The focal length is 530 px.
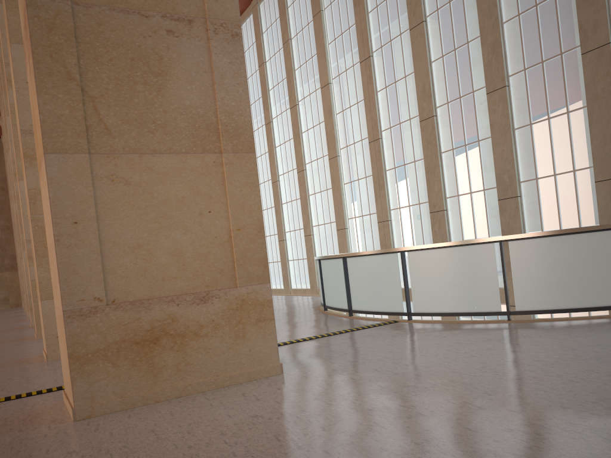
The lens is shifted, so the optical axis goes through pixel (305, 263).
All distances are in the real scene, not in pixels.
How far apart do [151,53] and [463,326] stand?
7733 mm

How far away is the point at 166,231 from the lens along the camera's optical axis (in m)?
7.64

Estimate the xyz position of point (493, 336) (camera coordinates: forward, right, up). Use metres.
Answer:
(9.46, 3.37, -1.31)

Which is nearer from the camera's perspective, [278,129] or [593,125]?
[593,125]

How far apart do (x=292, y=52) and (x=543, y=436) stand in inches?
1061

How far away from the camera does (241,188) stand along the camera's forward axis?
26.9ft

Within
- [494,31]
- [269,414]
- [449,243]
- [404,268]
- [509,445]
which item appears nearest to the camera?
[509,445]

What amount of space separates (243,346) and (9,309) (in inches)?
1980

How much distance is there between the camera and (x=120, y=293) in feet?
23.9

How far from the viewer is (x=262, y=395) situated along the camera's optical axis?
7.17 meters

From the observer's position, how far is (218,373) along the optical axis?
7883mm

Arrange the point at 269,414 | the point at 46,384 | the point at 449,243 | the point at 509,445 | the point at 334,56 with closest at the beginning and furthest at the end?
the point at 509,445
the point at 269,414
the point at 46,384
the point at 449,243
the point at 334,56

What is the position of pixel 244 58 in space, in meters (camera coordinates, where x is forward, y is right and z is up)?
(8.31, -0.96, 3.23)

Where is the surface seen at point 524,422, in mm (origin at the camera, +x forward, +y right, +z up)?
(5014, 2077, -1510)

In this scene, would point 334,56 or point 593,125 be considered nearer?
point 593,125

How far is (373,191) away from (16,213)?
806 inches

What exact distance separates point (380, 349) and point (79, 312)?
5054 millimetres

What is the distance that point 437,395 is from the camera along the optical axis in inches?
245

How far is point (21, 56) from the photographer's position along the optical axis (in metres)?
12.7

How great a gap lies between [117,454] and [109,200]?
11.4 feet

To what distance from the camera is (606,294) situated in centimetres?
1011

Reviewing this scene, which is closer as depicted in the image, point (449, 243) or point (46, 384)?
point (46, 384)

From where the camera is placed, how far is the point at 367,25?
22.3m
